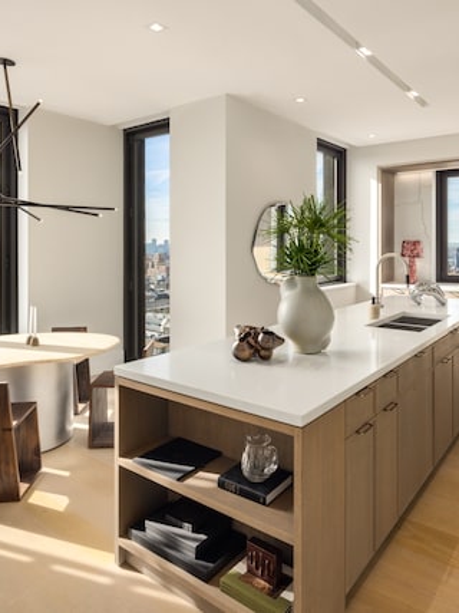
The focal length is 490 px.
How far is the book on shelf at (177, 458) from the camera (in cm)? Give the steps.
Endpoints: (133, 459), (221, 453)
Real size: about 35.0 cm
Size in the image = sqrt((221 - 133)^2 + (459 - 453)^2) = 88 px
Distance = focal length * real size / size in the image = 490 * 35.0 / 88 = 194.9 cm
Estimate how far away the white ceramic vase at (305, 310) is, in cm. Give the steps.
Endpoints: (305, 276), (305, 354)
Real size: about 33.8 cm
Size in the image = 354 - 276 = 78 px
Distance = focal length * real size / size in the image = 490 * 33.8 / 78 = 212.3 cm
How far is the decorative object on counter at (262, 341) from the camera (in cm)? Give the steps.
Endpoints: (233, 343), (284, 343)
Real size: about 20.9 cm
Size in the image = 284 - 233 = 51 px
Distance = focal length * real size / size in the image = 490 * 20.9 / 51 = 200.8 cm
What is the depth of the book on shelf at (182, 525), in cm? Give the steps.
Endpoints: (151, 514), (216, 547)
Real size: about 28.4 cm
Size in the image = sqrt((216 - 151)^2 + (547 - 514)^2) = 73 px
Distance = focal length * real size / size in the image = 490 * 28.4 / 73 = 190.6 cm
